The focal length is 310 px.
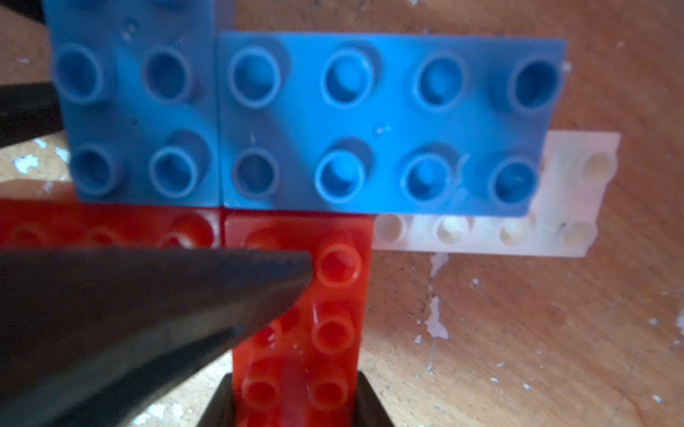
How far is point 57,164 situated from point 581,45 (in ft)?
0.579

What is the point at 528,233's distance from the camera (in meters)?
0.116

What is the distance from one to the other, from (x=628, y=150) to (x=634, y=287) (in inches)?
1.82

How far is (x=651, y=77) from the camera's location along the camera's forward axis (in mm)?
112

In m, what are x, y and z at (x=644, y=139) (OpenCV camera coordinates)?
(0.096, -0.022, 0.116)

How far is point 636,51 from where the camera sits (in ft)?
0.360

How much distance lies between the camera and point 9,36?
86mm

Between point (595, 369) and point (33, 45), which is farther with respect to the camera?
point (595, 369)

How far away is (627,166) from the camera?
0.118 meters

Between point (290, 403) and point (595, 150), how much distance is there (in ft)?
0.391

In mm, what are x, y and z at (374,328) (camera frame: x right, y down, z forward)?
(11, 41, 122)

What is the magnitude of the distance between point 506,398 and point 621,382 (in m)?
0.042

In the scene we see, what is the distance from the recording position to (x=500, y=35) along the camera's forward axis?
104 mm

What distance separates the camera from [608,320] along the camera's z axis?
130 mm

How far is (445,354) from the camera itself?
12.7 centimetres

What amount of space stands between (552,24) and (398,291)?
92mm

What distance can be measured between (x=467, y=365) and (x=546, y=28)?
0.363 feet

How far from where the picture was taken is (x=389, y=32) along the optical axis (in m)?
0.100

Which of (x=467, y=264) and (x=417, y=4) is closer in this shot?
(x=417, y=4)

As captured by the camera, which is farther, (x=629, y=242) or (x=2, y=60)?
(x=629, y=242)

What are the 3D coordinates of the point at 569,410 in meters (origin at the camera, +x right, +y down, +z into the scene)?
(0.087, 0.072, 0.137)
